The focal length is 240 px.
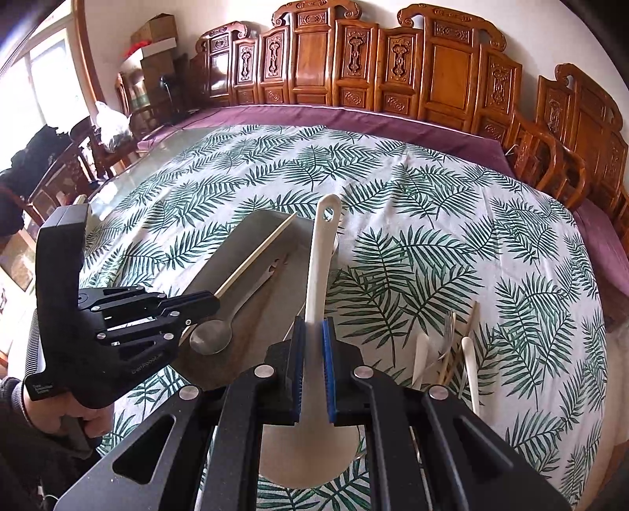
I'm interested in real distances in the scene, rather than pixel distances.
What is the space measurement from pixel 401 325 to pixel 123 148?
193.7cm

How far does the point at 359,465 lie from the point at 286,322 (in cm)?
16.7

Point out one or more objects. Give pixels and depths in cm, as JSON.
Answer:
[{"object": "white ladle", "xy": [320, 251], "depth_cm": 13.6}, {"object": "metal spoon", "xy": [220, 330], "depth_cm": 24.4}, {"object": "tray", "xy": [220, 267], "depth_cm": 26.3}]

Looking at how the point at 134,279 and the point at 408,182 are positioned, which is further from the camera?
the point at 408,182

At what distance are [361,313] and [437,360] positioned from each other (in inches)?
3.87

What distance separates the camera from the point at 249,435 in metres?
0.051

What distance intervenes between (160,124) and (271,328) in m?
1.762

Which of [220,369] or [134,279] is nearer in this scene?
[220,369]

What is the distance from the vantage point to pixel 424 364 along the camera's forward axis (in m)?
0.209

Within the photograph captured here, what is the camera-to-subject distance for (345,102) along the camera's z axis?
1018mm

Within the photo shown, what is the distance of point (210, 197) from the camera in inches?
15.91

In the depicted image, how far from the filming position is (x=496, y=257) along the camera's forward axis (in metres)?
0.281

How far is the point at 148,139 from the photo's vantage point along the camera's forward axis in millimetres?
1094

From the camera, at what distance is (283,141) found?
533mm

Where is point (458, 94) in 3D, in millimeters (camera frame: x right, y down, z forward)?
(648, -767, 733)

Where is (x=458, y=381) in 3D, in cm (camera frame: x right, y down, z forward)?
(14.8, 11.8, 19.5)

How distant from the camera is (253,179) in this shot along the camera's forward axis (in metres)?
0.434

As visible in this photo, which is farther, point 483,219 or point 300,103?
point 300,103
